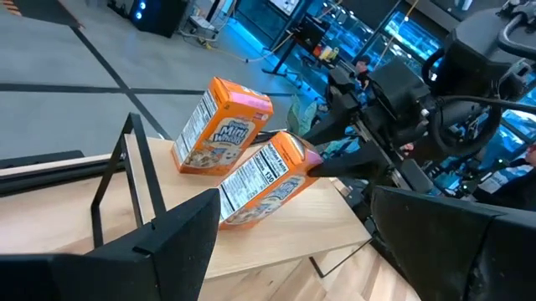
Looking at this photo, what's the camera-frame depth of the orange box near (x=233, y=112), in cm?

30 cm

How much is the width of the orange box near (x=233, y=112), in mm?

79 mm

